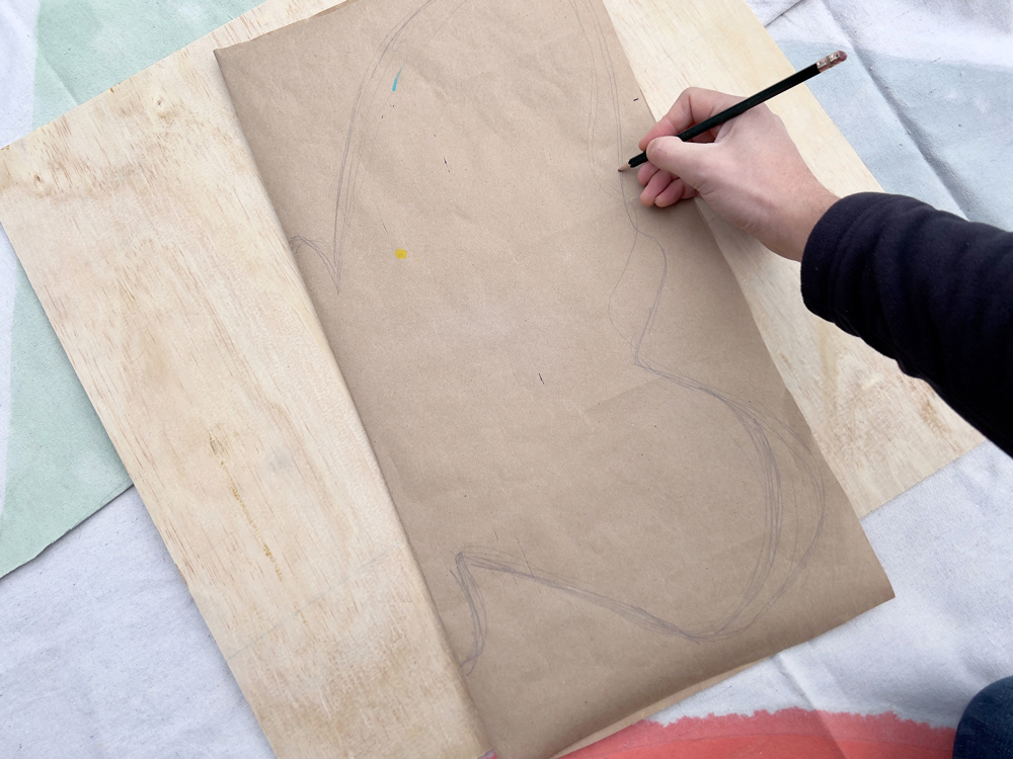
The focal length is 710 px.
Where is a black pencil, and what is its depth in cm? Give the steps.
Location: (751, 101)
Endpoints: (619, 168), (846, 55)
Apparent size = √((846 - 619)² + (168 - 55)²) = 254 px
Real size ≈ 17.5 cm
Depth = focal length × real size / apparent size = 710 × 17.5 / 254 = 48.9 cm
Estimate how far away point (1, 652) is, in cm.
54.6
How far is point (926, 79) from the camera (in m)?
0.657
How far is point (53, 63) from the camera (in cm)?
59.5
